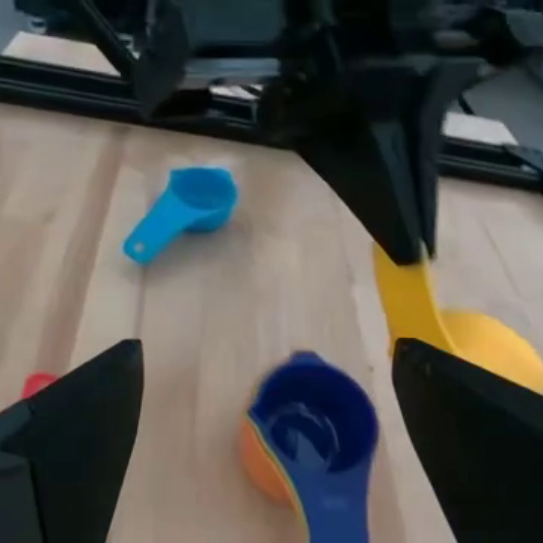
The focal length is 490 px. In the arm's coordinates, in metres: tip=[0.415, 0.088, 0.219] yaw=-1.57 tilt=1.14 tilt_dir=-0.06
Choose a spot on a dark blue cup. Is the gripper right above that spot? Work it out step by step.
Dark blue cup: pixel (308, 427)
Going straight down, the gripper lands: below the picture
Offset right in the picture: about 0.076 m
Offset up in the picture: about 0.091 m
Picture right, in the arm's axes = (cos(yaw), sin(yaw)) = (cos(-1.57), sin(-1.57)) = (0.001, -1.000)
Picture up, in the arm's axes = (-sin(yaw), cos(yaw)) = (1.000, 0.001)
Move = offset right * picture right + offset up * picture up = 0.076 * (0.001, -1.000) + 0.091 * (1.000, 0.001) = (0.091, -0.076) m
Target = tip + move = (0.415, 0.088) + (0.091, -0.076) = (0.506, 0.012) m
Distance to move = sqrt(0.091^2 + (-0.076)^2) = 0.119 m
Lined up (within 0.02 m)? 0.119 >= 0.02, so no
